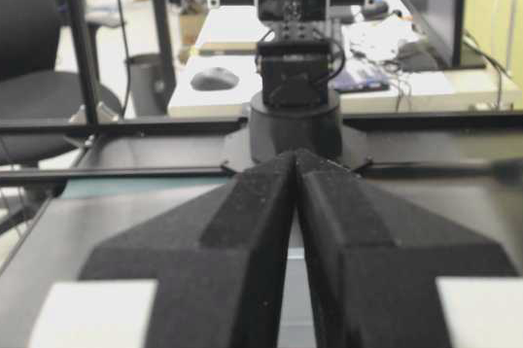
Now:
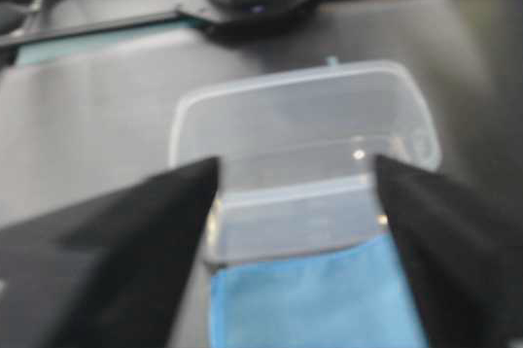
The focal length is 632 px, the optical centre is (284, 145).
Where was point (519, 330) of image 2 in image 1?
on the gripper
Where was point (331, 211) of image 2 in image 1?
out of view
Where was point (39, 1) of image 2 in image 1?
[93, 138]
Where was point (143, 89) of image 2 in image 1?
hidden
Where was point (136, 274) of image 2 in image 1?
on the gripper
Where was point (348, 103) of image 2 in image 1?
hidden
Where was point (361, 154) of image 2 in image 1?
hidden
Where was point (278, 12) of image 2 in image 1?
hidden
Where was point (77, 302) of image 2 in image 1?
on the gripper
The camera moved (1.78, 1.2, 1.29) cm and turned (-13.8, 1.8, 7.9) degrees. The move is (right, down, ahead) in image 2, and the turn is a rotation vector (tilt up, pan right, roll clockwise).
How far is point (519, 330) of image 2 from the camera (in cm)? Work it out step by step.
Match in image 1: it moves with the camera, so can't triangulate
Depth ≈ 7.8 cm
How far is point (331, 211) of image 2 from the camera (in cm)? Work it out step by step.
Match in image 1: out of view, so can't triangulate
Depth ≈ 46.5 cm
